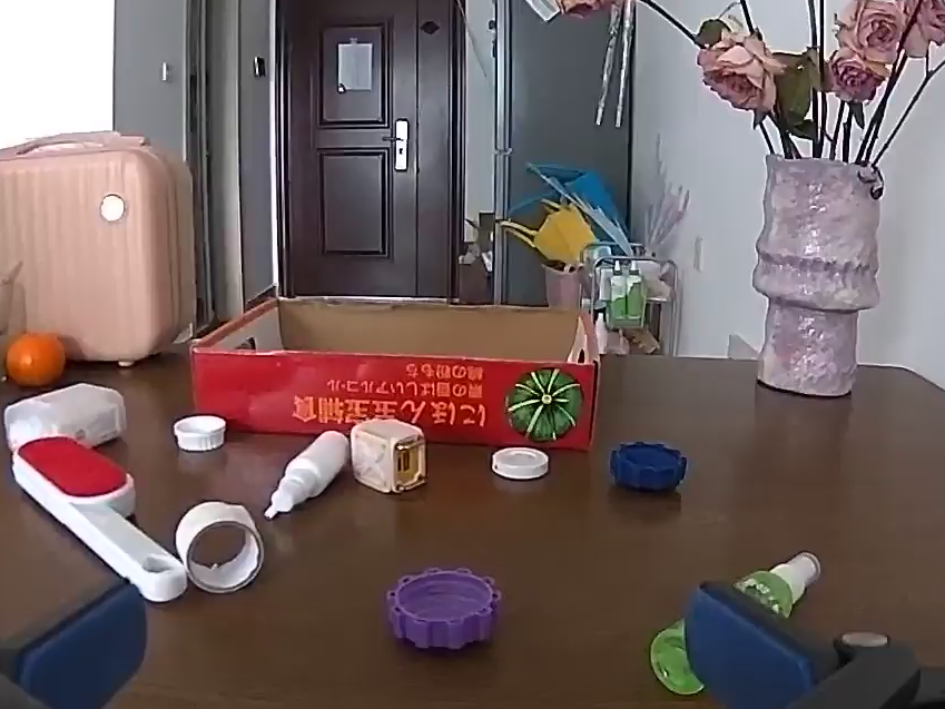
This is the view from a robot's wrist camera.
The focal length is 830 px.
> Going left to right through the image, is the blue cap @ column 640, row 463 the first of the beige cube @ column 387, row 449 and the blue cap @ column 640, row 463 you would count? Answer in JSON.
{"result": "no"}
> For someone being photographed and looking back at this camera, is the blue cap @ column 640, row 463 on their right or left? Answer in JSON.
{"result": "left"}
> If you read the photo like a line of English text, does the white dropper bottle @ column 318, row 463 come before or after the middle? Answer in JSON.
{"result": "before"}
> If the wrist camera were aimed at the tape roll, which way should it pan to aim at the purple cap @ column 436, row 609, left or right? Answer in JSON.
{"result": "right"}
